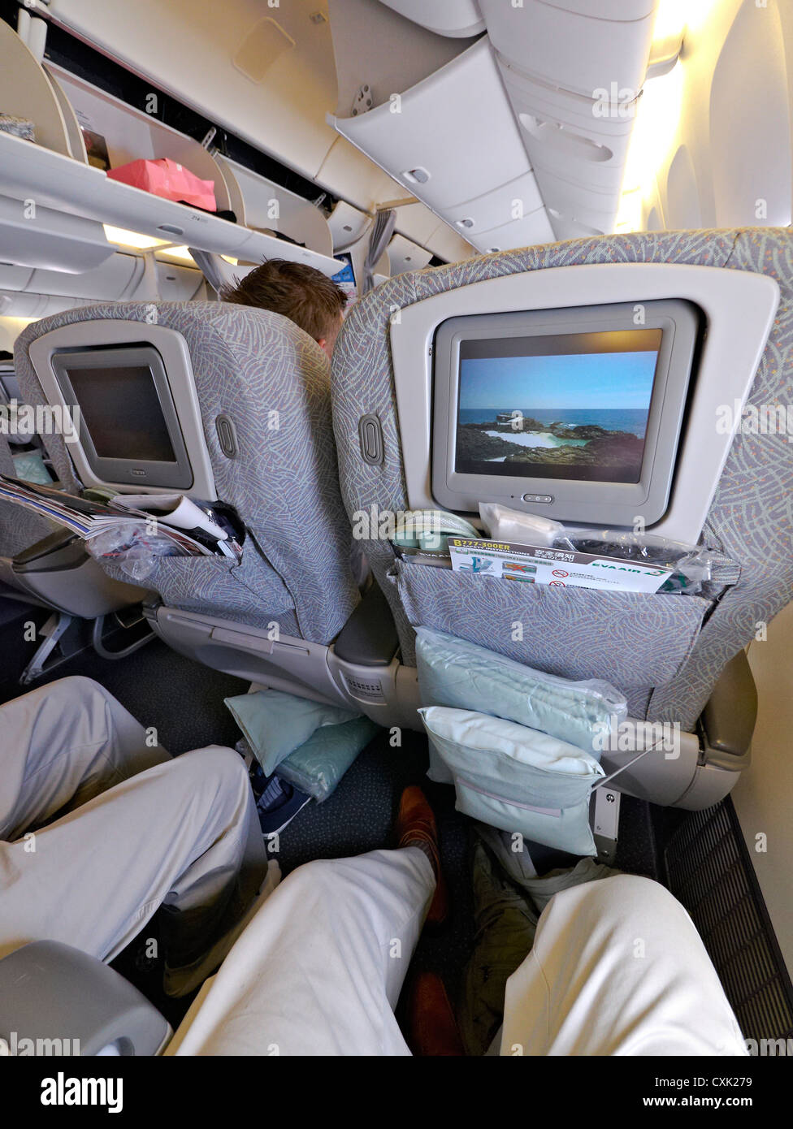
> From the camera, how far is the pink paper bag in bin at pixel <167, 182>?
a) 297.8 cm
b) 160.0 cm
b)
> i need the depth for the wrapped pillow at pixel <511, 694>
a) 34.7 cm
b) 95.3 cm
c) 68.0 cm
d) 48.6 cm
c)
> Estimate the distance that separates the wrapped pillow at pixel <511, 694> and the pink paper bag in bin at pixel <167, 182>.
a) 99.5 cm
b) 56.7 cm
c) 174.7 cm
c)
